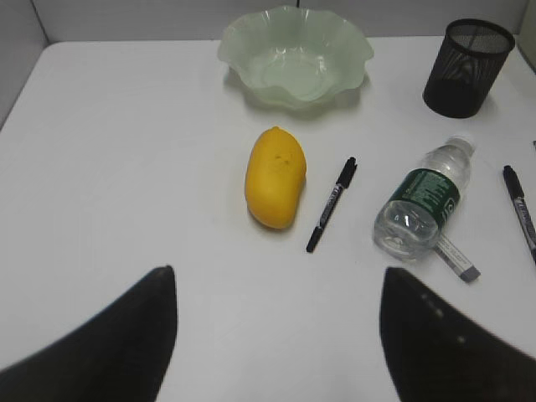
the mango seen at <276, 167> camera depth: 43.1 centimeters.
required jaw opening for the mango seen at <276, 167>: 6.2 centimeters.
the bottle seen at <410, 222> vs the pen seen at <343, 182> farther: The pen.
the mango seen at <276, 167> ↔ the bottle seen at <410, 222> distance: 14.3 centimeters.
